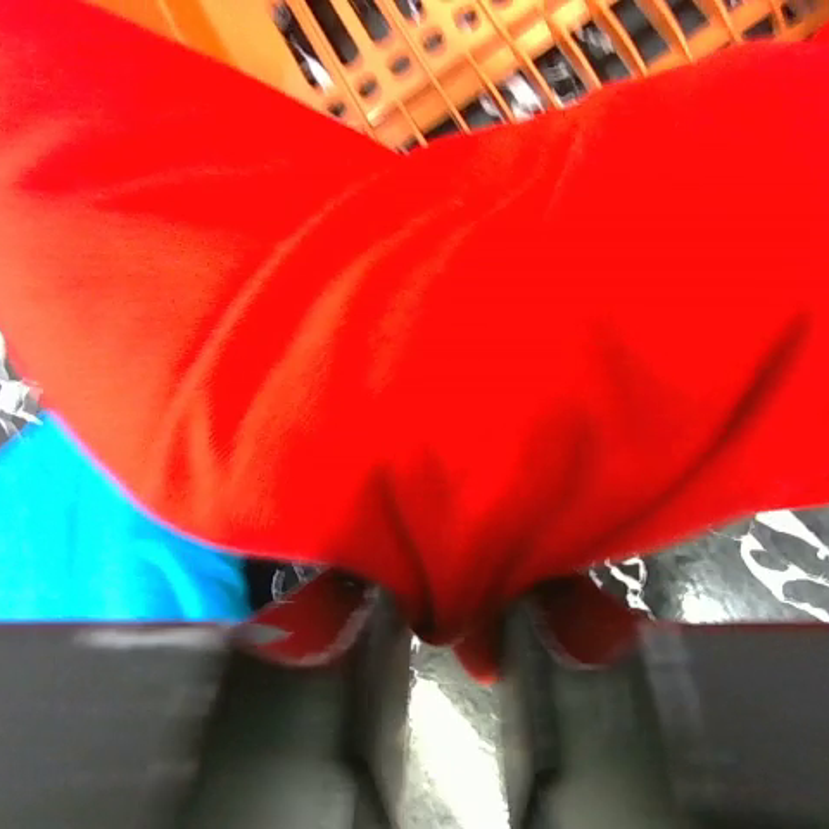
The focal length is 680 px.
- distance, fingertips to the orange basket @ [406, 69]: 20.1 cm
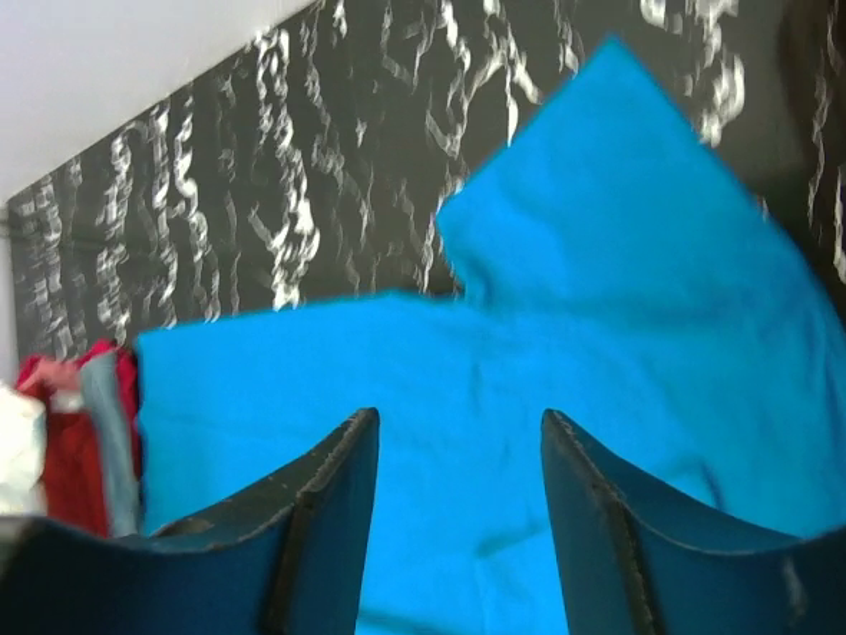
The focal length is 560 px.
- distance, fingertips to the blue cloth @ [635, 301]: 21.1 cm
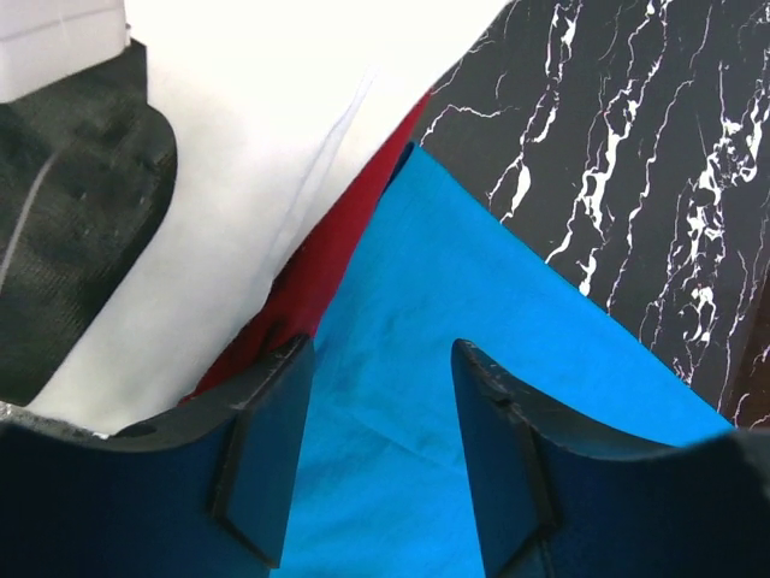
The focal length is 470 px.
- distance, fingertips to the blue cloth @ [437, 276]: 9.0 cm
